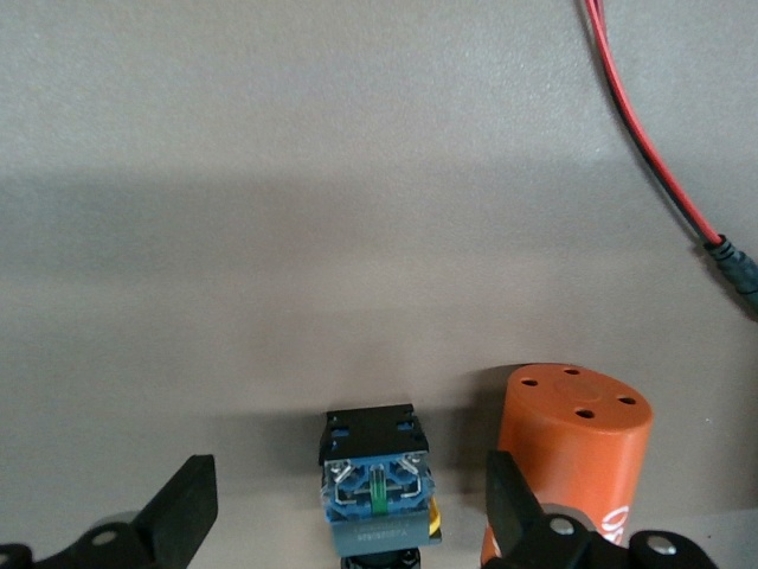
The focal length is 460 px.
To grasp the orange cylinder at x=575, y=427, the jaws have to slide right.
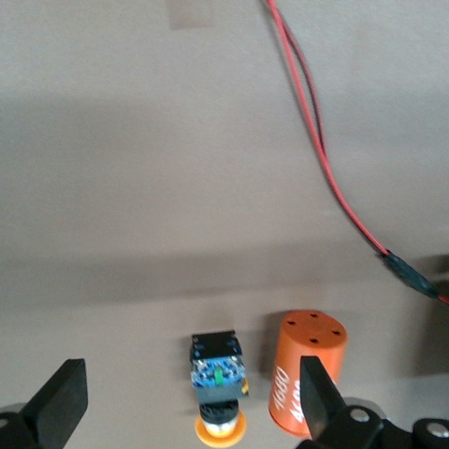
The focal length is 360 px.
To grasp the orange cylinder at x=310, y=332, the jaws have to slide right.
